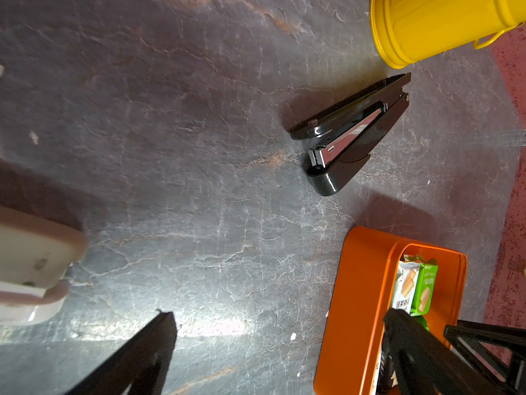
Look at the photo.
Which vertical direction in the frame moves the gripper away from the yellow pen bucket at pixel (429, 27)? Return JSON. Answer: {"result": "down"}
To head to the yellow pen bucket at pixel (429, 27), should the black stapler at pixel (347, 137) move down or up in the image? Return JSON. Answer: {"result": "up"}
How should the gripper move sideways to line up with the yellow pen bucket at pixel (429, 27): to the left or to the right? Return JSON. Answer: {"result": "right"}
